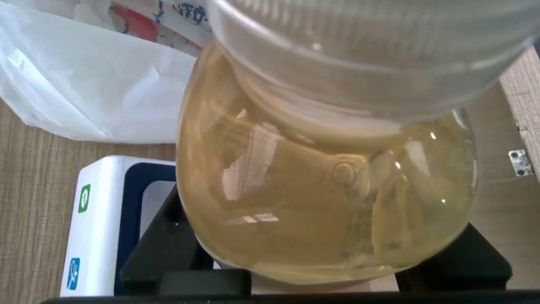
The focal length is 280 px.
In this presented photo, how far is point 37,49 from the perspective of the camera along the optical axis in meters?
0.138

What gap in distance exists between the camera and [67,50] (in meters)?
0.143

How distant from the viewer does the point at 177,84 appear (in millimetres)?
187

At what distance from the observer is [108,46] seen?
15.6 centimetres

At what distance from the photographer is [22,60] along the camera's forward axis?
0.479 feet

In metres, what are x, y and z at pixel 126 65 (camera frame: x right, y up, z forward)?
(-0.084, 0.051, 0.163)

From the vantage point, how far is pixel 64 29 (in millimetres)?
143

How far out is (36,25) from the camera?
0.446 feet

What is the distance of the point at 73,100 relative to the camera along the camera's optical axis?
6.08 inches

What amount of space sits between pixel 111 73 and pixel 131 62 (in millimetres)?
13

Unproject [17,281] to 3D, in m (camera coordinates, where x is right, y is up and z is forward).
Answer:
(-0.155, -0.082, 0.168)

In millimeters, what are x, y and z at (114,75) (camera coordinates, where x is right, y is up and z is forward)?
(-90, 44, 159)

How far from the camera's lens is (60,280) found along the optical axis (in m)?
0.180
